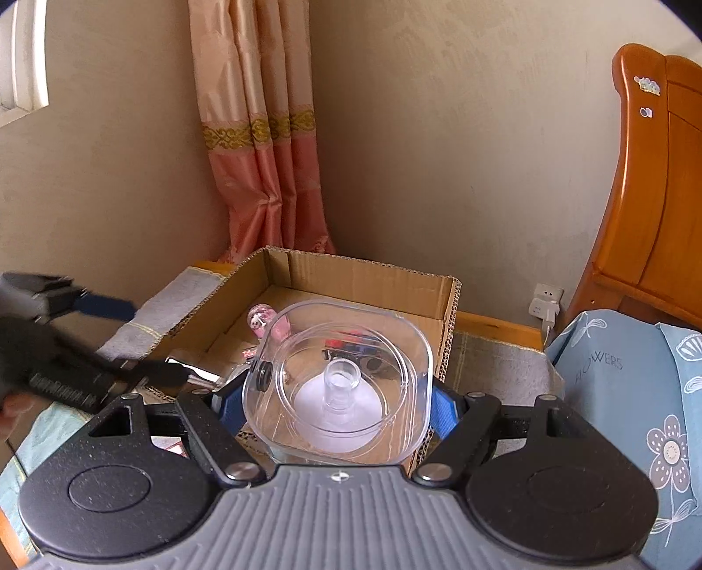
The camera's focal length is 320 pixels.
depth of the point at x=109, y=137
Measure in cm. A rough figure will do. Approximately 45 cm.
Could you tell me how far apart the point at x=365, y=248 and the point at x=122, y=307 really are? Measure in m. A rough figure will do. That's roughly 0.84 m.
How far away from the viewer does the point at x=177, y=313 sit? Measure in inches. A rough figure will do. I'd estimate 16 in.
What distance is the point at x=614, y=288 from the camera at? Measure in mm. Looks like 505 mm.
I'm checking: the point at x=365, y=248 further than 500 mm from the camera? Yes.
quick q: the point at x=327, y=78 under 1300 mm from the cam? Yes.
